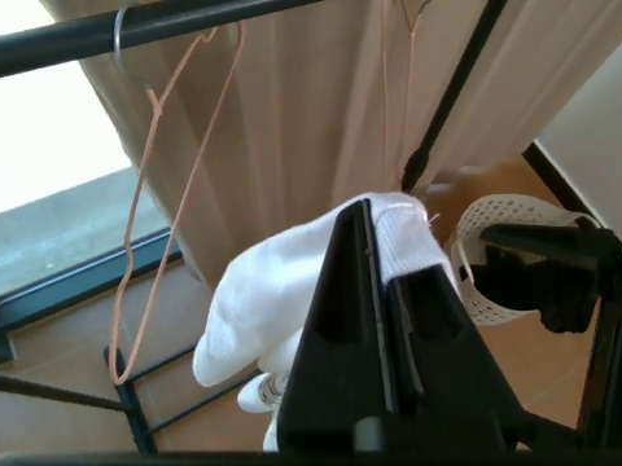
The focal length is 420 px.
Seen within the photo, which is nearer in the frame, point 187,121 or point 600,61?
point 187,121

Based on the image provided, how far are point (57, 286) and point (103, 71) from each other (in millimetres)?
954

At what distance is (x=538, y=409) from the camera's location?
1298 mm

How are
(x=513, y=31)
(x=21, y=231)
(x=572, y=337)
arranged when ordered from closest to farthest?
(x=513, y=31) → (x=21, y=231) → (x=572, y=337)

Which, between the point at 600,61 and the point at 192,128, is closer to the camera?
the point at 192,128

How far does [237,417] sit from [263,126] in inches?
34.05

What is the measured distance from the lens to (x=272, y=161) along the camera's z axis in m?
0.895

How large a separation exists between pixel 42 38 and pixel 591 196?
69.34 inches

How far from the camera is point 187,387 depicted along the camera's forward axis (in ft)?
4.129

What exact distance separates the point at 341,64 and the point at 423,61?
221mm

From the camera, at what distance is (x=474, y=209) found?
129.0 cm

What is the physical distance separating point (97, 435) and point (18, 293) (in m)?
0.470

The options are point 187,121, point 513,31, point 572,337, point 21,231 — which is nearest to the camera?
point 187,121

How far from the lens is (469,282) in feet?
3.720

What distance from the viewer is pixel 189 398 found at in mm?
1246

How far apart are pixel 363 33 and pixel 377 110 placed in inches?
12.32

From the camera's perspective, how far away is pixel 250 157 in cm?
83.0

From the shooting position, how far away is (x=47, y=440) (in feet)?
3.875

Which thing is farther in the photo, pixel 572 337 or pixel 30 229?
pixel 572 337

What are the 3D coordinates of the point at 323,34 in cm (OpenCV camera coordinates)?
(2.1, -31.9, 67.4)

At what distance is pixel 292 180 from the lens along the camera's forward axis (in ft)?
3.574

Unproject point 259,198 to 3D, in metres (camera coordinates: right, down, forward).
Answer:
(-0.113, -0.078, 0.965)

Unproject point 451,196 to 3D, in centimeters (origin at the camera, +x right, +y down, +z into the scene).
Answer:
(55.6, -14.7, 163.0)
